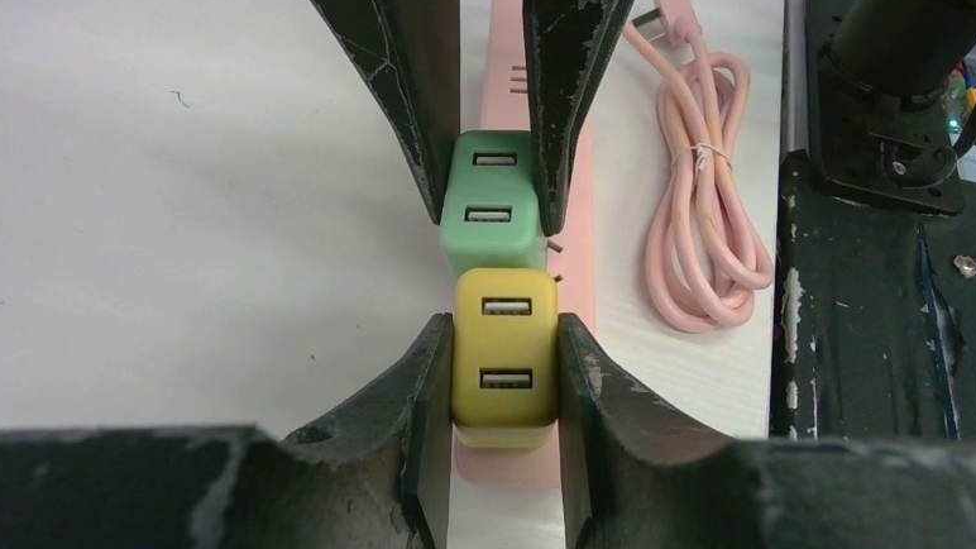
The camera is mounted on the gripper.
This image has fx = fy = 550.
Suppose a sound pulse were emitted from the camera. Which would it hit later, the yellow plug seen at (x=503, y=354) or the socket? The socket
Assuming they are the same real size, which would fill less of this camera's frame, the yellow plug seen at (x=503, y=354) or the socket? The socket
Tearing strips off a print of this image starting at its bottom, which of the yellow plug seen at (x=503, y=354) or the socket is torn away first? The yellow plug
